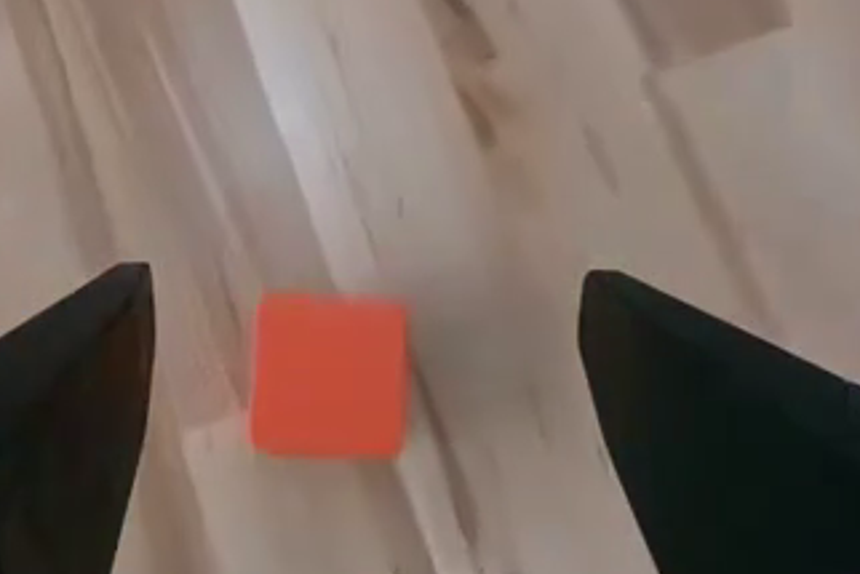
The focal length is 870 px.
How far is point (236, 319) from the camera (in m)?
0.20
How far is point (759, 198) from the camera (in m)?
0.21
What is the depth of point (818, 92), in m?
0.22
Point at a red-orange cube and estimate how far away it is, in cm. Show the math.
Position in the image: (329, 380)
Edges: (327, 458), (333, 298)
Span in pixels = sqrt((333 - 327)**2 + (458 - 298)**2) = 160 px
Actual span ~ 3.0 cm
Distance = focal length * actual span / span in pixels = 870 * 3.0 / 160 = 16.3 cm
